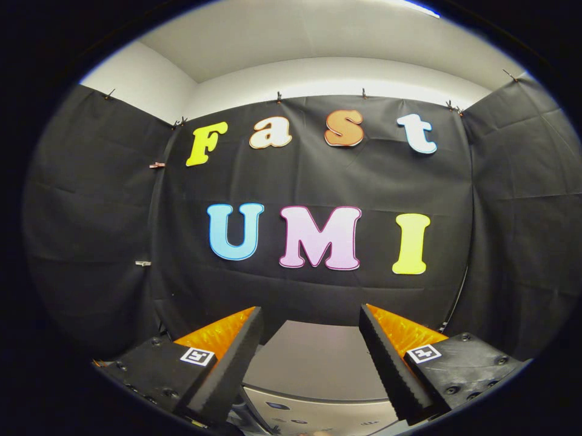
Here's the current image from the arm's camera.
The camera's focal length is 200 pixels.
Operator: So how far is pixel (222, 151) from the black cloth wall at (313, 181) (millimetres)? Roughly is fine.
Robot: approx. 589 millimeters
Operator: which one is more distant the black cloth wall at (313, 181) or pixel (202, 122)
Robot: pixel (202, 122)
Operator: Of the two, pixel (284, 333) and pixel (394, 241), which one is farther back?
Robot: pixel (394, 241)
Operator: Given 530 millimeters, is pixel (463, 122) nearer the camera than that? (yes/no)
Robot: no
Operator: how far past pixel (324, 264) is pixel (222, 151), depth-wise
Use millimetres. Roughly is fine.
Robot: approx. 242 millimeters
